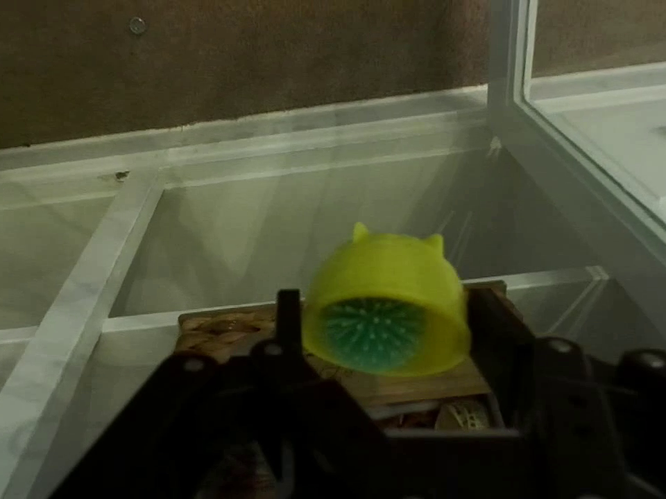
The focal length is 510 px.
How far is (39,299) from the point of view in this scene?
820 millimetres

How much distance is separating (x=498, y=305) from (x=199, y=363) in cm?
8.8

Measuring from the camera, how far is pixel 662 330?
1.164 ft

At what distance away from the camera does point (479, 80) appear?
756mm

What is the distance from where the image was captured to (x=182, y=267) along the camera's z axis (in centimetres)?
79.2

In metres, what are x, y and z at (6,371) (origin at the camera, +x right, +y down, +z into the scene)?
(-0.338, 0.126, 0.503)

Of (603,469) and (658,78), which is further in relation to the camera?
(658,78)

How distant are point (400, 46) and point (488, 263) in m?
0.35

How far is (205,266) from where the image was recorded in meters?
0.80

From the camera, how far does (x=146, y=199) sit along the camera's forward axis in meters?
0.65

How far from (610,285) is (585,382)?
40.0 centimetres

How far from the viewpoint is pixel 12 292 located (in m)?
0.81

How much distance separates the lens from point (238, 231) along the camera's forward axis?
76.3 centimetres

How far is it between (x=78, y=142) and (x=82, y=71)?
111 millimetres

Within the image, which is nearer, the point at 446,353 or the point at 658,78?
the point at 446,353

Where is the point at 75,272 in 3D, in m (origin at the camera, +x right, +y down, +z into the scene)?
(-0.274, 0.024, 0.523)

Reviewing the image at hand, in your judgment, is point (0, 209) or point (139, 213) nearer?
point (139, 213)
